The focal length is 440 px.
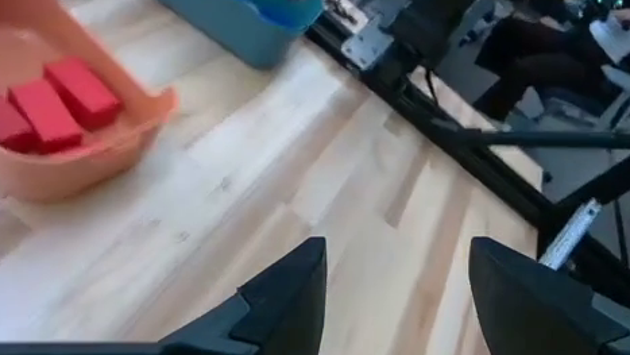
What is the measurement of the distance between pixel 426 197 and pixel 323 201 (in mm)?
181

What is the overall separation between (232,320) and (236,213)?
0.388 metres

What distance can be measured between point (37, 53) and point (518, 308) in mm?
492

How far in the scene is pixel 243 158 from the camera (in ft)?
1.625

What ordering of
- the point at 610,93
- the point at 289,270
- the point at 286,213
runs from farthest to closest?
1. the point at 610,93
2. the point at 286,213
3. the point at 289,270

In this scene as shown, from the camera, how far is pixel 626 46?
2.187 metres

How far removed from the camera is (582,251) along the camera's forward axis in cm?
72.7

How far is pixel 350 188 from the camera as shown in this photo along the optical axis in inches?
21.68

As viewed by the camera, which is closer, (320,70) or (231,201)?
(231,201)

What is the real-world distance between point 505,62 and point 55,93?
2590mm

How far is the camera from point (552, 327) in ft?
0.211

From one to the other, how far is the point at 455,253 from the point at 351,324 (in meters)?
0.213

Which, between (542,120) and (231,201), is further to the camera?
(542,120)

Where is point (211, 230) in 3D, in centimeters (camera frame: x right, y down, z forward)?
(-9.8, 5.0, 42.5)

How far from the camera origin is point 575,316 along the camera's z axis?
63 mm

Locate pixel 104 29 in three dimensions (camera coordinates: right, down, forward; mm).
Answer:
(-231, -164, 505)

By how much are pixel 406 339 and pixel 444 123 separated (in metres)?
0.376

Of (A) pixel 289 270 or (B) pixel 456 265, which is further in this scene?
(B) pixel 456 265

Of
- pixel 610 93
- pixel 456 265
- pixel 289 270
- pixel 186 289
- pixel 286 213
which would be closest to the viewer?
pixel 289 270

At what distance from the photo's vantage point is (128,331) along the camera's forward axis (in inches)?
13.49

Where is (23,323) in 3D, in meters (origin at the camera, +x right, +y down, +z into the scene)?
(-0.200, 0.101, 0.316)

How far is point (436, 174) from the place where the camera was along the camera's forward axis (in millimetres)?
662

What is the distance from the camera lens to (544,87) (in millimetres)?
2403
